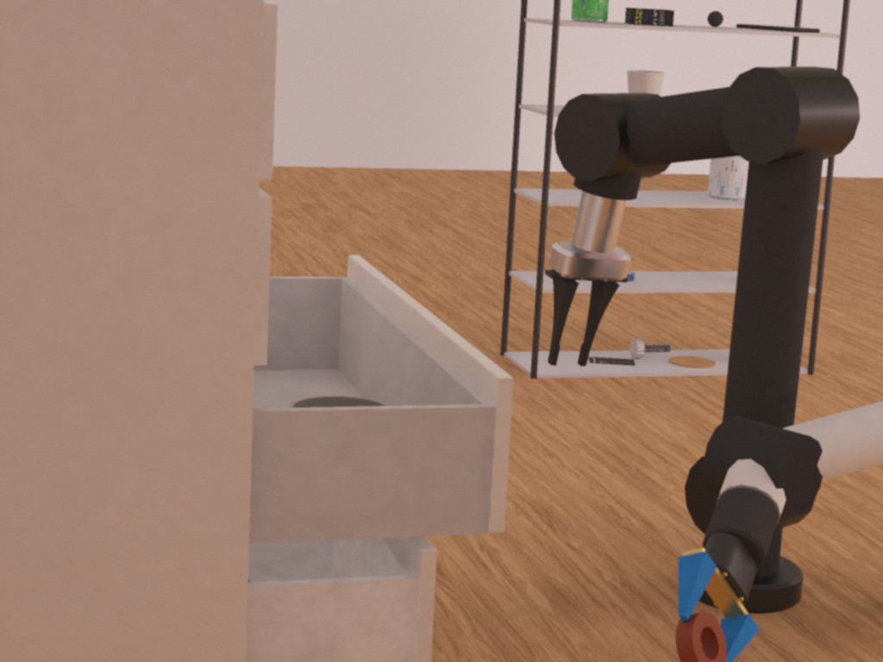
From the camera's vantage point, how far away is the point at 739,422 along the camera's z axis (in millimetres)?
1845

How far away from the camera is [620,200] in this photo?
83.17 inches

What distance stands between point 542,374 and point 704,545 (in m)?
1.335

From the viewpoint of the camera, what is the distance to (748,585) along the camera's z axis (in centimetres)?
171.2

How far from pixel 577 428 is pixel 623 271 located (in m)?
0.630

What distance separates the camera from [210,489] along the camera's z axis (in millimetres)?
1249

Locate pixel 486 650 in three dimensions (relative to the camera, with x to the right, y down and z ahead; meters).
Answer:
(0.048, 0.342, 1.826)

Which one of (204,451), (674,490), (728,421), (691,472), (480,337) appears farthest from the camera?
(480,337)

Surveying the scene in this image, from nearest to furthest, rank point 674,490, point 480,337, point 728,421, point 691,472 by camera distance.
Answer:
point 728,421
point 691,472
point 674,490
point 480,337

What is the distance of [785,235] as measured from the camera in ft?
6.244

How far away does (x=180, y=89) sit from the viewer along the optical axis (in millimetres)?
1182

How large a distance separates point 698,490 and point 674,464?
1.888 ft

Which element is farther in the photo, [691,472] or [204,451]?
[691,472]

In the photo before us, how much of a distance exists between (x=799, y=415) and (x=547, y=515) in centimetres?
77.6

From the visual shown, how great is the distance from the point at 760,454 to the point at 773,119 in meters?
0.368

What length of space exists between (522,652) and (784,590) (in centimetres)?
34.6

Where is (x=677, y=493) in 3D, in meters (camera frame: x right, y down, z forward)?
(0.334, 0.230, 2.422)

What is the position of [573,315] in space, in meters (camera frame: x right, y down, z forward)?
(0.283, -0.032, 3.653)

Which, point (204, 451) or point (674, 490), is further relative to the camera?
point (674, 490)

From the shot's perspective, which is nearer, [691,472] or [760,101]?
[760,101]

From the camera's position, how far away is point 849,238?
5008mm

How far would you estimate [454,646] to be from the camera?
1.834 m

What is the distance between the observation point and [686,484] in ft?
6.584
